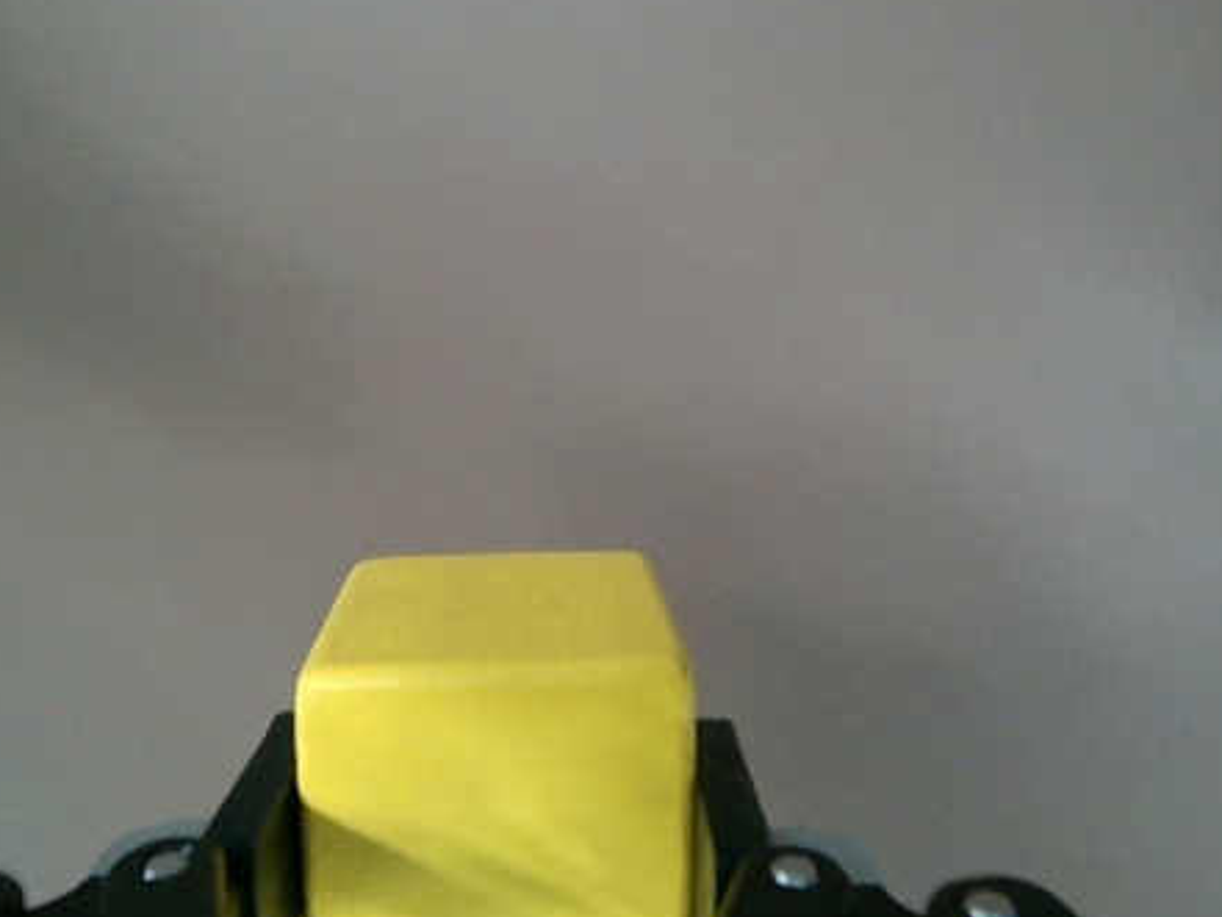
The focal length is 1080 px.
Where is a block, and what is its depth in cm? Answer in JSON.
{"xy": [494, 813], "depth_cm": 13.4}
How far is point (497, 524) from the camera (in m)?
0.354
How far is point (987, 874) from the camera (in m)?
0.378
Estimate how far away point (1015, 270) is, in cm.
32.4
